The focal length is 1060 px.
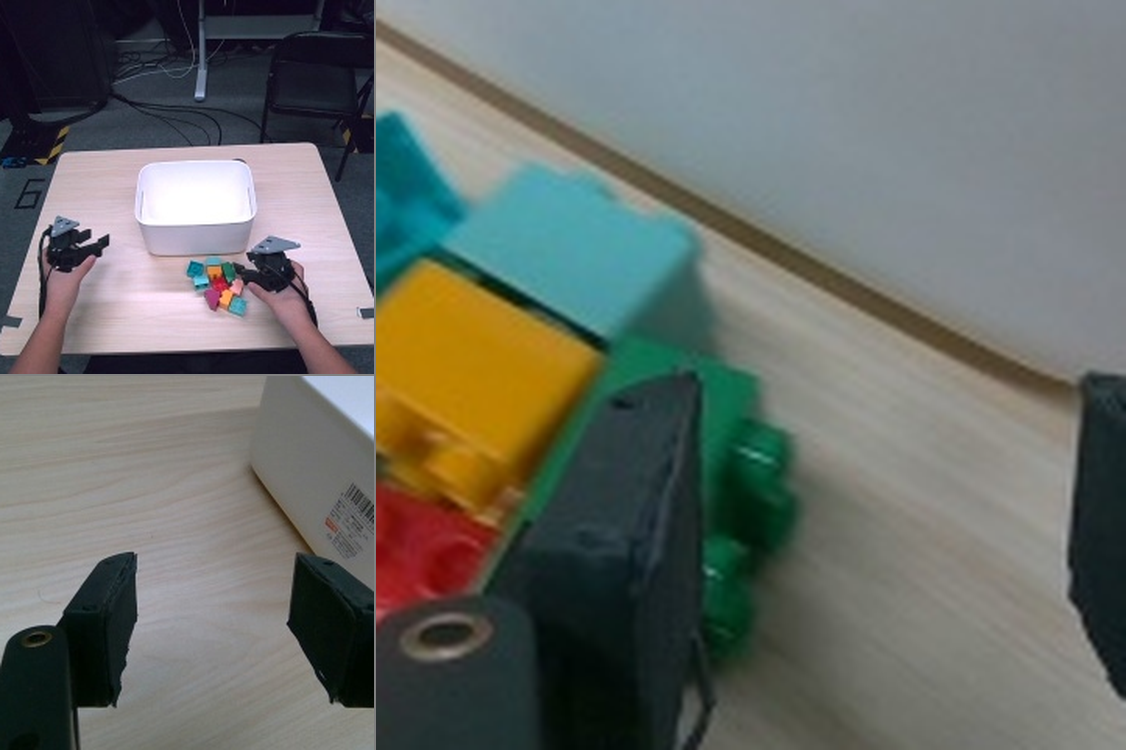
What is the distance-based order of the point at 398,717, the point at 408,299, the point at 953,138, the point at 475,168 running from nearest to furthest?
the point at 398,717 → the point at 953,138 → the point at 408,299 → the point at 475,168

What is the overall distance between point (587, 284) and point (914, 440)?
54 mm

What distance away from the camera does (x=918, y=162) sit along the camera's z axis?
0.422 ft

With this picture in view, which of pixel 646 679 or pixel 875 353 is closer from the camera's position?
pixel 646 679

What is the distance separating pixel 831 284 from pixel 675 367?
47mm

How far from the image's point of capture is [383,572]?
134 mm

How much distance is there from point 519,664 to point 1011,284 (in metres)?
0.090

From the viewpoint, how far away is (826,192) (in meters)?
0.147

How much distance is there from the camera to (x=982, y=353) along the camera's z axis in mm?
167

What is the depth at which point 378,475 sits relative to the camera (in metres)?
0.161

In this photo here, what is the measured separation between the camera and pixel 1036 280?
0.132m

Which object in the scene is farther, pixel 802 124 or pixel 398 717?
pixel 802 124

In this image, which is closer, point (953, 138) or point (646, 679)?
point (646, 679)

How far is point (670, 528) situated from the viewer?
78mm

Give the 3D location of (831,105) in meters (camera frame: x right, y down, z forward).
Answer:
(0.010, -0.034, 0.131)

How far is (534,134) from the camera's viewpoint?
0.672ft

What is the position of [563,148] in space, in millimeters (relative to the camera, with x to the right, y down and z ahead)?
(-35, -43, 202)

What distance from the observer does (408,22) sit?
0.203m

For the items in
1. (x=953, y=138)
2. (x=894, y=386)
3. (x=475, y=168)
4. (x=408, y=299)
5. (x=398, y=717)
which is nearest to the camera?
(x=398, y=717)

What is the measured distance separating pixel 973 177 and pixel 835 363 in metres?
0.051

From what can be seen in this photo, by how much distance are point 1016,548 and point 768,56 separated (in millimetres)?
75

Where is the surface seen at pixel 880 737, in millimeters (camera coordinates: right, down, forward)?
(17, 47, 136)

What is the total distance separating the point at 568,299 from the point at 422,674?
8.1 centimetres
